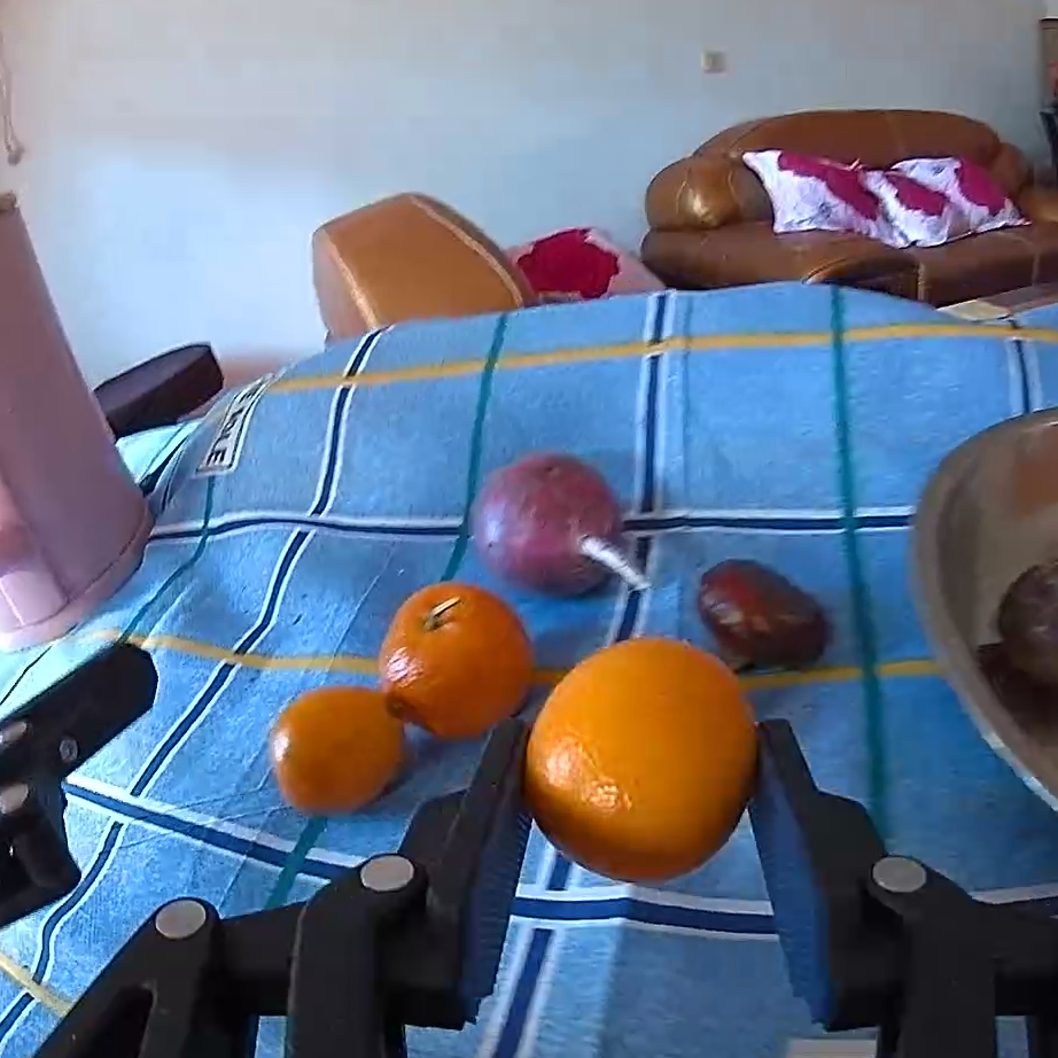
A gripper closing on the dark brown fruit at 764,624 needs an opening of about 36mm.
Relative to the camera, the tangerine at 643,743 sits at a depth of 99mm.
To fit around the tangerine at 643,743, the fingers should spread 34mm.
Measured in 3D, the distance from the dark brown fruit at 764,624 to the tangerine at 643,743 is 101mm.
